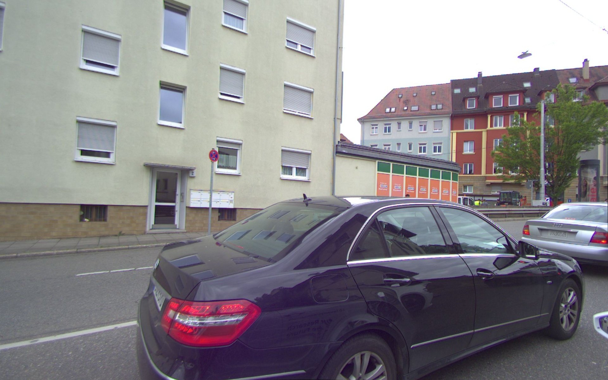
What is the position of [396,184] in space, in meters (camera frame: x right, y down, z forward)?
(5.32, -0.46, 18.31)

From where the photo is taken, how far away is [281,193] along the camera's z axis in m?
14.2

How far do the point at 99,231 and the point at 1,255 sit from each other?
118 inches

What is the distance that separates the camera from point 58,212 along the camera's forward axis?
9.86 metres

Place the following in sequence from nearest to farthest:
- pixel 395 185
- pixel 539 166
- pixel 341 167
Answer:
pixel 341 167, pixel 395 185, pixel 539 166

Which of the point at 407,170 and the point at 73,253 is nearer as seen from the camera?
the point at 73,253

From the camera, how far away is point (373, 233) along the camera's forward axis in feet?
11.6

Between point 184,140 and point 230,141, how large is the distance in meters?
1.88

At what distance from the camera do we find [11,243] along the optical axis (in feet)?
28.1

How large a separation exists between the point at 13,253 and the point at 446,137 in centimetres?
5099

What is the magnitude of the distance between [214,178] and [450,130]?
45.2 m

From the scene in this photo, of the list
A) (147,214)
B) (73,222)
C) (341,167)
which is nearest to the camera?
(73,222)

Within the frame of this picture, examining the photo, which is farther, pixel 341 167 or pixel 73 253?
pixel 341 167

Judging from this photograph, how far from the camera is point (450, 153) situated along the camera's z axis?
48.3m

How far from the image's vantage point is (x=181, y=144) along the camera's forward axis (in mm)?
11786

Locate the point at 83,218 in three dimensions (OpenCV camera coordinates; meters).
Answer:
(-7.34, 0.84, 10.25)

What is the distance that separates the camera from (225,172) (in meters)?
12.7

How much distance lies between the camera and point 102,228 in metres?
10.5

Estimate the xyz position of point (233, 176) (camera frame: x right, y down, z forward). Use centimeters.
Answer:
(-301, -62, 1291)

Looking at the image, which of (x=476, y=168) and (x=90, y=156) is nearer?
(x=90, y=156)

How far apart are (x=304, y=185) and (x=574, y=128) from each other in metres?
28.0

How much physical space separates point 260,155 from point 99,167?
5861mm

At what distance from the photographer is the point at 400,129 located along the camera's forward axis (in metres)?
51.1
